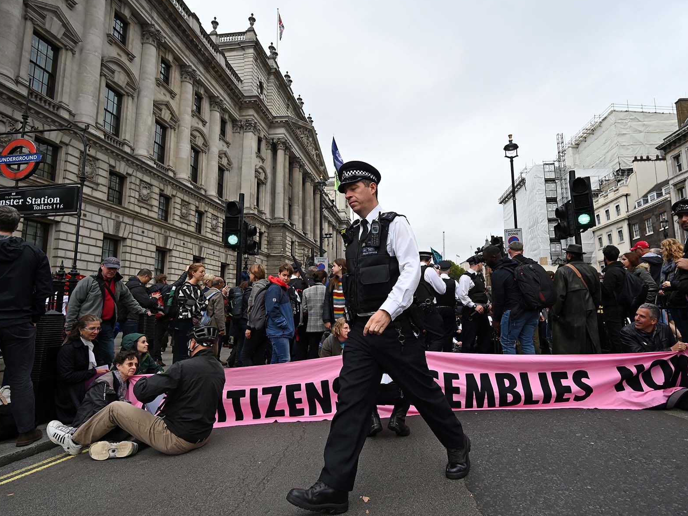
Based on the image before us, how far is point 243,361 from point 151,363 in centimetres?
220

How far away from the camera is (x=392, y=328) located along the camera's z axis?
2682 millimetres

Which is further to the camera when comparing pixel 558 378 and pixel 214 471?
pixel 558 378

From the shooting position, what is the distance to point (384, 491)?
277 centimetres

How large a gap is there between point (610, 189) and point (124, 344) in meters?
52.6

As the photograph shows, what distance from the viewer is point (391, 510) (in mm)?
2504

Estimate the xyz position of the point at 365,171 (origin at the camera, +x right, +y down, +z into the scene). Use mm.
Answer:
(153, -617, 2999)

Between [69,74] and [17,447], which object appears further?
[69,74]

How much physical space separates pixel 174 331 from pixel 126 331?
6.39 ft

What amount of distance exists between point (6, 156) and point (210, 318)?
9354 millimetres

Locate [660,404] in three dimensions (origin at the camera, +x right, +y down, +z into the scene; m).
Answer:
(3.57, 1.65, 4.81)

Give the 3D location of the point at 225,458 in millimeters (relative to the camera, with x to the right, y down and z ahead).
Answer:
(-1038, 1739, 3628)

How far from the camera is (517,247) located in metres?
7.01

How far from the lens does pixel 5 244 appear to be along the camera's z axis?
12.2 ft

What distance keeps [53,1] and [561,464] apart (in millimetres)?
24656

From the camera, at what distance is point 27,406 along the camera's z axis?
395 centimetres

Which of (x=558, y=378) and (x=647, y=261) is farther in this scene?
(x=647, y=261)

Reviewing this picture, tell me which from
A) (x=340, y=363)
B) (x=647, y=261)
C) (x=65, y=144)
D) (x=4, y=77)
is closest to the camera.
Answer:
(x=340, y=363)

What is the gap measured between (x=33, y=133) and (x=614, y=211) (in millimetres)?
49559

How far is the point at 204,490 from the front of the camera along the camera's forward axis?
292 centimetres

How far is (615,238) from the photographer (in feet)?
144

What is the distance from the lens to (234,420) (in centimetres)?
477

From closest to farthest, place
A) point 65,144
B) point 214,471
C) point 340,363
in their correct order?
point 214,471 → point 340,363 → point 65,144
